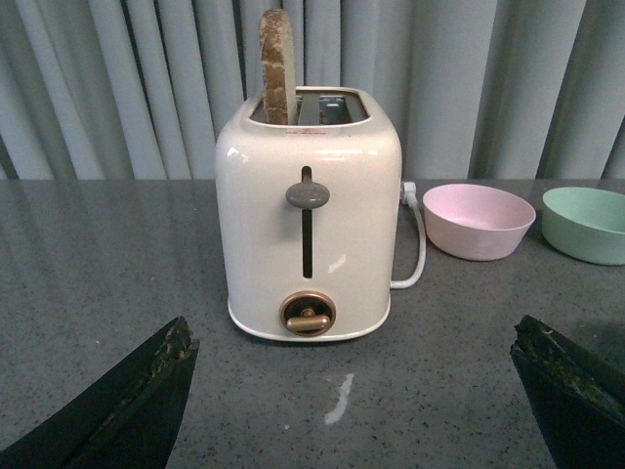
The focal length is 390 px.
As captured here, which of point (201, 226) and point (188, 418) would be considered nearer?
point (188, 418)

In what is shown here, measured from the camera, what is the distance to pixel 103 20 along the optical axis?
496mm

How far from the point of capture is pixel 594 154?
59.9 centimetres

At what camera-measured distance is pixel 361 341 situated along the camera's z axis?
0.310m

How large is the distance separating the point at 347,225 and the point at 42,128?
1.941 feet

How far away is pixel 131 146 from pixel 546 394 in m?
0.637

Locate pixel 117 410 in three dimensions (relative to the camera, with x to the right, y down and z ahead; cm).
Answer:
(-3.4, 3.0, 6.8)

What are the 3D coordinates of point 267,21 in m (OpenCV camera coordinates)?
(-0.033, -0.160, 0.282)

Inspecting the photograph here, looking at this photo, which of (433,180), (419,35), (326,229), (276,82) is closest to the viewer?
(326,229)

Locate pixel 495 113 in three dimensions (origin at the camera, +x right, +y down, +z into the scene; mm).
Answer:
(282, -194, 595)

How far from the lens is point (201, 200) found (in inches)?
21.48

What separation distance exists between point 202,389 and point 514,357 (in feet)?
0.745

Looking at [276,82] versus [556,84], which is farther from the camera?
[556,84]

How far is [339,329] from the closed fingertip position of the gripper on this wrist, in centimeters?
19.0

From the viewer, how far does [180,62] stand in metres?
0.525

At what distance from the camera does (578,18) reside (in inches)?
19.05

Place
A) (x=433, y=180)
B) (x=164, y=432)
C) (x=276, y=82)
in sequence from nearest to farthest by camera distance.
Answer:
(x=164, y=432)
(x=276, y=82)
(x=433, y=180)

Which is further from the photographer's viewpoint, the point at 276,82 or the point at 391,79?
the point at 391,79

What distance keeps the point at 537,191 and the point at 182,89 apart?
0.545m

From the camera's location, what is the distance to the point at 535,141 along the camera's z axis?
585 mm

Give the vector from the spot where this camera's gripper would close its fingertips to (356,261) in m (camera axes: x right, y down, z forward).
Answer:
(0.021, -0.007, 0.159)

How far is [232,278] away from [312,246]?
0.227 feet

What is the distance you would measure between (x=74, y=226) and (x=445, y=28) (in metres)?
0.539

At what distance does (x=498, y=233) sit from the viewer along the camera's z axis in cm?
37.8

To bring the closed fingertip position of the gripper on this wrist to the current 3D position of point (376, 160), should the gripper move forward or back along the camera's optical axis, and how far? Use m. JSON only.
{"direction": "forward", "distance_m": 0.134}

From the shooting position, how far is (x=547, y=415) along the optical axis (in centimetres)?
8.6

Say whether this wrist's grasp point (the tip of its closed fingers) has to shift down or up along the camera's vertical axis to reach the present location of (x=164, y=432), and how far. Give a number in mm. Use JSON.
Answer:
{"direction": "down", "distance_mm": 21}
